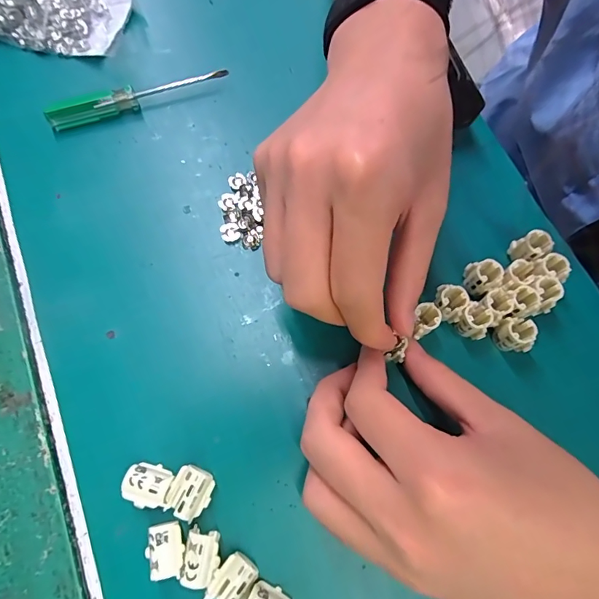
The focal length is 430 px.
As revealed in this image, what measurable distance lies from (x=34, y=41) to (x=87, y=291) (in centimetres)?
18.8

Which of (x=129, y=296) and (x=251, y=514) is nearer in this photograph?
(x=251, y=514)

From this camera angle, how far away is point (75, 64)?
0.293 metres

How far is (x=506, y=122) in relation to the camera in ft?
1.398

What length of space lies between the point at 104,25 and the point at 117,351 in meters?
0.233

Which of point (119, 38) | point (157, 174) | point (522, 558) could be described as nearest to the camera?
point (522, 558)

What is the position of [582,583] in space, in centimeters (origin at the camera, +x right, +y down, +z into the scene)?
(10.1, 10.2, 15.4)

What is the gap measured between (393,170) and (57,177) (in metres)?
0.220

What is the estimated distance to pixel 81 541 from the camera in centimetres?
20.7

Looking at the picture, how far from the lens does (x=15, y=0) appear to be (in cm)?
29.4

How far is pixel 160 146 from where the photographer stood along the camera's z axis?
0.280 m

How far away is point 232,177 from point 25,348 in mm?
153

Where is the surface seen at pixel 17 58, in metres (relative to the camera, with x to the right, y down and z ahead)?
(-0.195, -0.166, 0.296)

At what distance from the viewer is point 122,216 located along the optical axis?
0.262m

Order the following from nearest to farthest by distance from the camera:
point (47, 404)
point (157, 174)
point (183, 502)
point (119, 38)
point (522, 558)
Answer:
1. point (522, 558)
2. point (183, 502)
3. point (47, 404)
4. point (157, 174)
5. point (119, 38)

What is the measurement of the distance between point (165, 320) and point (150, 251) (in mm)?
44

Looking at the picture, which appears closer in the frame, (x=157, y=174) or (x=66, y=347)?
(x=66, y=347)

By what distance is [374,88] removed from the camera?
0.173 meters

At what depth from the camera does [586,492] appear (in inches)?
6.53

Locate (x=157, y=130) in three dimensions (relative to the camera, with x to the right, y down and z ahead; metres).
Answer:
(-0.095, -0.113, 0.286)

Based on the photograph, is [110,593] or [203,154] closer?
[110,593]

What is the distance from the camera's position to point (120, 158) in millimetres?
276

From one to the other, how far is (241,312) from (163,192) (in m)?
0.094
